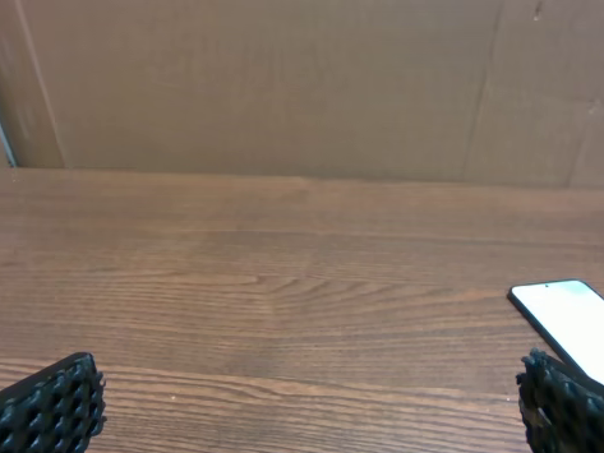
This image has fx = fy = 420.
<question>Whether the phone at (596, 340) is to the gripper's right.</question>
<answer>Yes</answer>
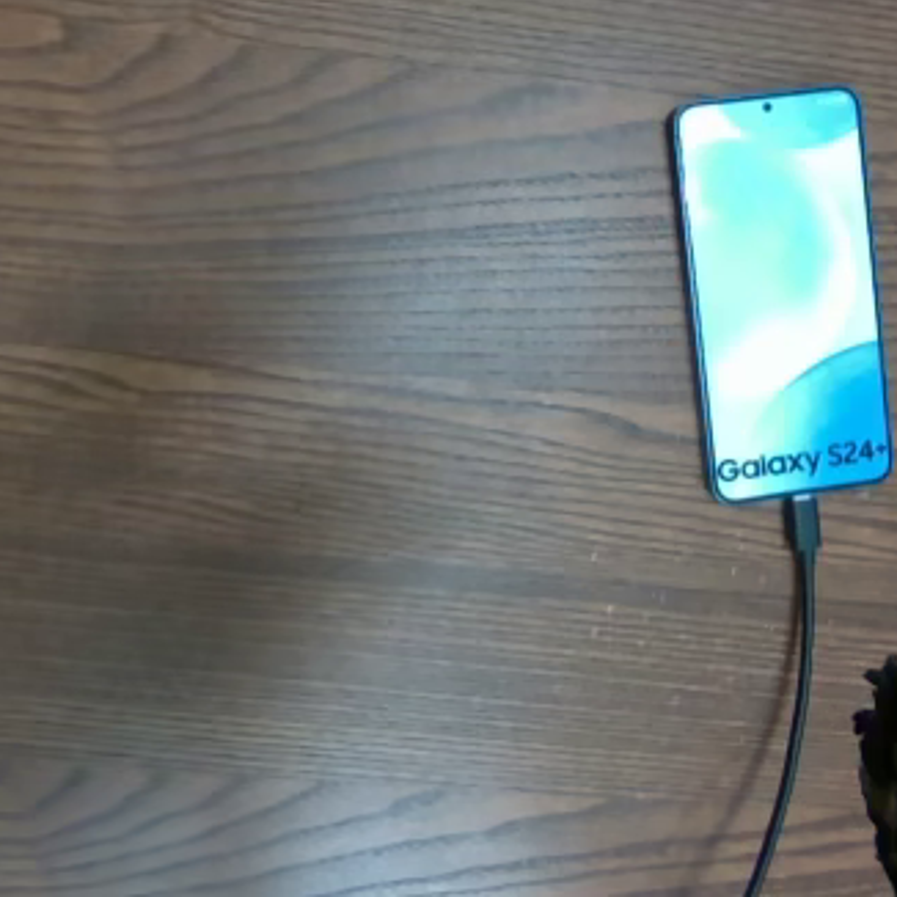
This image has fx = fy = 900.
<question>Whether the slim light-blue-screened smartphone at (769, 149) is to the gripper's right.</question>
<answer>Yes</answer>
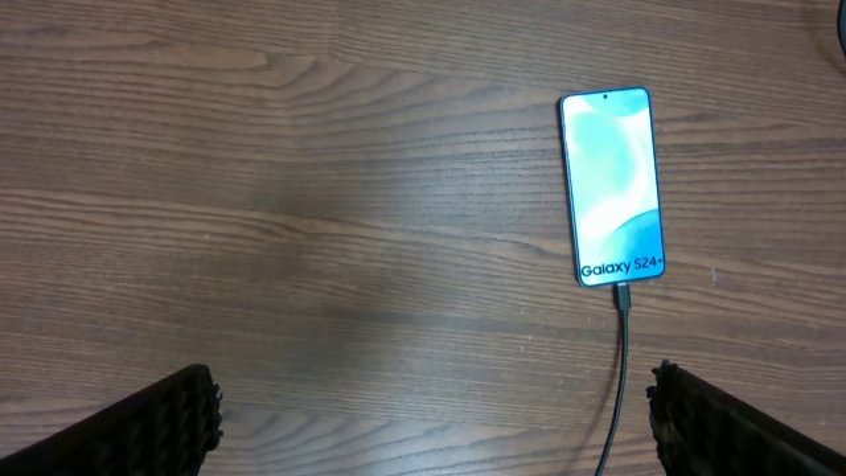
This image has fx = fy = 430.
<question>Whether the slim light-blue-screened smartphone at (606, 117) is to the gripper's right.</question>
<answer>Yes</answer>
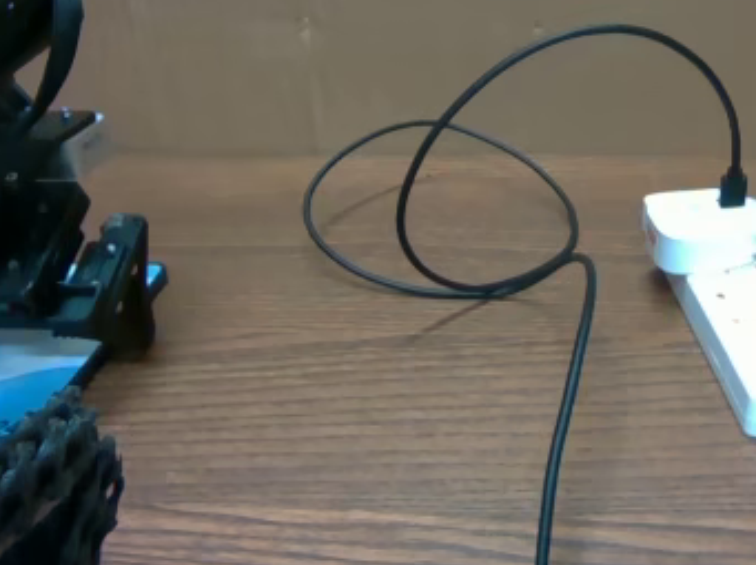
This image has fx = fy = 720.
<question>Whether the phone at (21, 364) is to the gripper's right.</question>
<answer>No</answer>
